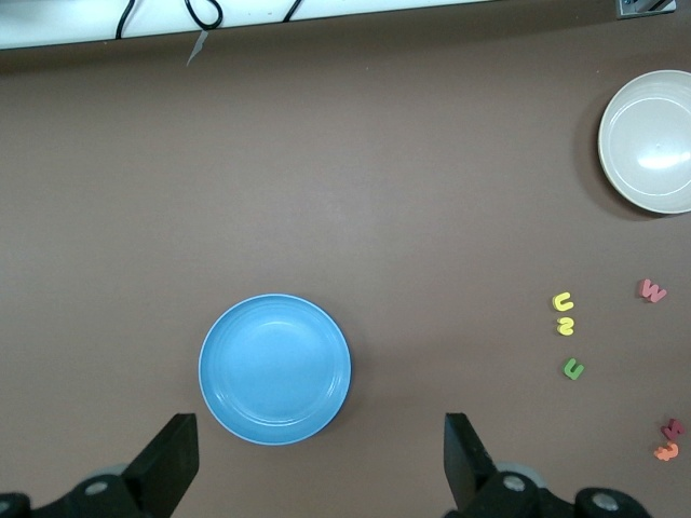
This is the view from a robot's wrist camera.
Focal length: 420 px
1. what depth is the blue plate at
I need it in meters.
0.563 m
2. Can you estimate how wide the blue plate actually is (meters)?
0.198 m
